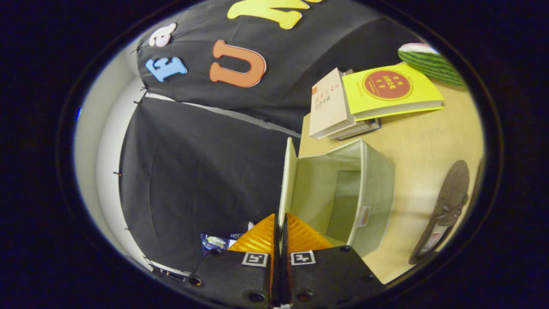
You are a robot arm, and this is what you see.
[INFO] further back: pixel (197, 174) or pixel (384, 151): Pixel (197, 174).
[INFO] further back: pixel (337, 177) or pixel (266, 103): Pixel (266, 103).
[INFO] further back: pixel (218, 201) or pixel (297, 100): Pixel (218, 201).
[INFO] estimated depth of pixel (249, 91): 732 millimetres.
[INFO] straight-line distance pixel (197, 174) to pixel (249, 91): 699 millimetres.
